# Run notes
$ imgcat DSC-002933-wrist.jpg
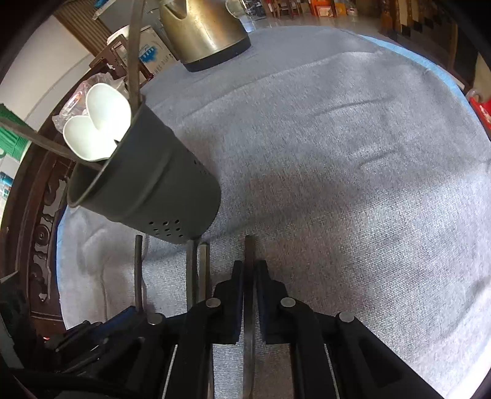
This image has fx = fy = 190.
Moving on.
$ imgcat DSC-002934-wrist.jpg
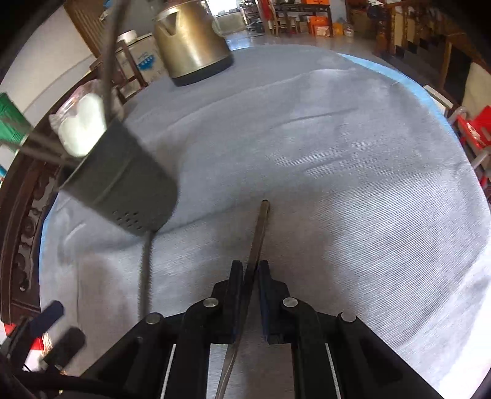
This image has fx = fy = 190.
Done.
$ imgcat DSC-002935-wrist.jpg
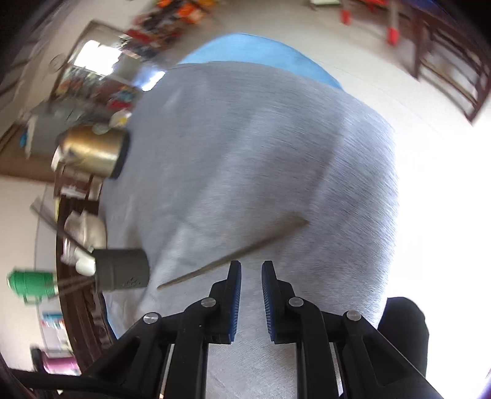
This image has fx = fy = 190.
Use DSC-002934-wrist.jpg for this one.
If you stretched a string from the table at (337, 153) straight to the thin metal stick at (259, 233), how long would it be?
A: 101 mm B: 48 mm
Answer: A
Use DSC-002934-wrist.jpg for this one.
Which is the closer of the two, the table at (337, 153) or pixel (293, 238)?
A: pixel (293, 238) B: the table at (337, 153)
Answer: A
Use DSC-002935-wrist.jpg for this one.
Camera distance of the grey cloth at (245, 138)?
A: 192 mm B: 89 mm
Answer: A
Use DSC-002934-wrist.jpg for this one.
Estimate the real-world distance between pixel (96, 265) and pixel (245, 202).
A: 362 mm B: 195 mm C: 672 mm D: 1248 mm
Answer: B
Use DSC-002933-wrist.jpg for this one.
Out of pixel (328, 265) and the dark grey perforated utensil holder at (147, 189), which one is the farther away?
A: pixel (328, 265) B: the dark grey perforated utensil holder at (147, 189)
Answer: A
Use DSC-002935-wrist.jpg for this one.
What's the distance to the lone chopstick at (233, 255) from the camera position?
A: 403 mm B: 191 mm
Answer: B
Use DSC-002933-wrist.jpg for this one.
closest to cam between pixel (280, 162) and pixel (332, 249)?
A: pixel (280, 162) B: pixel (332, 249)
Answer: B
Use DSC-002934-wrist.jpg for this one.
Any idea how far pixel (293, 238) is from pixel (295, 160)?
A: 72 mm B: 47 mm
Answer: A
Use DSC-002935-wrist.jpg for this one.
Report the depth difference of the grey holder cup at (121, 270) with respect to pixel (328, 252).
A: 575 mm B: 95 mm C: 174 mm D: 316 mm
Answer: B
